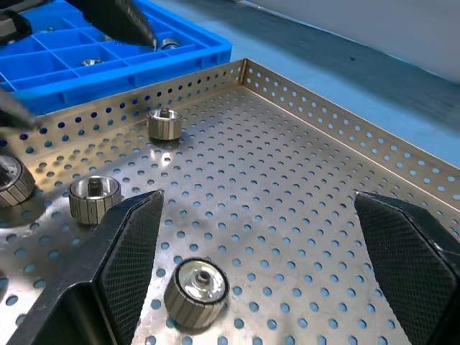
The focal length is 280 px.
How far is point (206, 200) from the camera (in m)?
0.249
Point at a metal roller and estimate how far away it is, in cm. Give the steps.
Position in the image: (93, 194)
Edge pixels: (95, 176), (95, 223)
Size in the image = 223 - 176 = 47 px
Physical size: about 3.5 cm
Depth = focal length * physical size / size in the image = 280 * 3.5 / 47 = 20.9 cm
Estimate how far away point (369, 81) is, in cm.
49.9
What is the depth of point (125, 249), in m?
0.069
